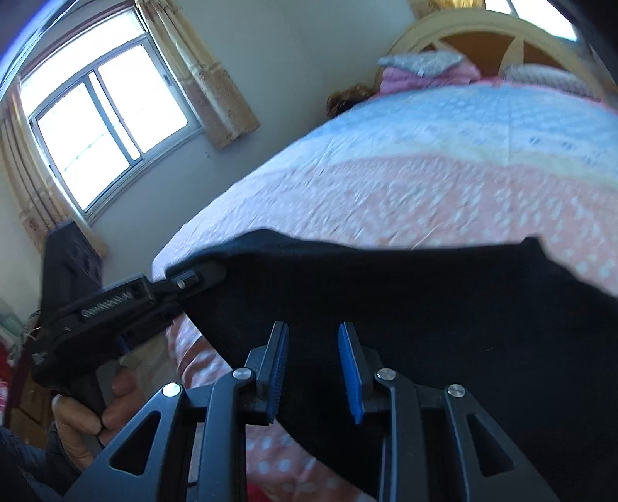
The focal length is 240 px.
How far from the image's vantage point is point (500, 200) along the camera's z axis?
0.188 meters

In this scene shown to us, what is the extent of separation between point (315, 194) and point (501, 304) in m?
0.313

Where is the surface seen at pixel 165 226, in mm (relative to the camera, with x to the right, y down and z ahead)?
(-902, -244, 1254)

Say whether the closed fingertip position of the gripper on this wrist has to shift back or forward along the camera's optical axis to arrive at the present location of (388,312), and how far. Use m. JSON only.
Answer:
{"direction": "forward", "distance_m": 0.033}

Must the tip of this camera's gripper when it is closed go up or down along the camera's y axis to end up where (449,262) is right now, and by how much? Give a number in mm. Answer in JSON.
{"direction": "up", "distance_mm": 39}

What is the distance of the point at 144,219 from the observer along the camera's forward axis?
1.160 meters

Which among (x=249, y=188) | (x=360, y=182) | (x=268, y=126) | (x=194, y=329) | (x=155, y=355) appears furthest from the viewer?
(x=268, y=126)

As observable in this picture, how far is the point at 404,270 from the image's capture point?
17.3cm

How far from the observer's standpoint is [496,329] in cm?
11.9

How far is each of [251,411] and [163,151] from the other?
62.43 inches

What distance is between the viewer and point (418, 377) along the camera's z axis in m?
0.123

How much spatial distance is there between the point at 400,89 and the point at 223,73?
1109 mm

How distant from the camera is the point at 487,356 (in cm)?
11.2

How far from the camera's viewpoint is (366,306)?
0.170 metres

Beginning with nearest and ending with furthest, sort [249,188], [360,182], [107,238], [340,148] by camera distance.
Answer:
[360,182]
[340,148]
[249,188]
[107,238]

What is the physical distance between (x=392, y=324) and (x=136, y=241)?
150.8cm

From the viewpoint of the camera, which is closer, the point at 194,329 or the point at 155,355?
the point at 194,329

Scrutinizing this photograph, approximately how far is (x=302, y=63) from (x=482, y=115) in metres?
1.776

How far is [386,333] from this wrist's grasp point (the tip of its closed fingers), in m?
0.056

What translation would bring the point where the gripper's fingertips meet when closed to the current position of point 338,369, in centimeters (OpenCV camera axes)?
(1.6, 3.1, 1.5)

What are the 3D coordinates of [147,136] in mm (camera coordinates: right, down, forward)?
(-1039, -824, 1063)

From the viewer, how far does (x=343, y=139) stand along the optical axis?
556 millimetres

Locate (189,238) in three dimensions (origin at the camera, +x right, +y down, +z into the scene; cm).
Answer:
(-28.7, -6.6, 50.6)

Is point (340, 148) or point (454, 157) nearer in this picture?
point (454, 157)

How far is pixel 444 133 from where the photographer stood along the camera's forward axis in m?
0.352

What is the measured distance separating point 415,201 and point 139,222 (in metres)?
1.473

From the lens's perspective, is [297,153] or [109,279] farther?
[109,279]
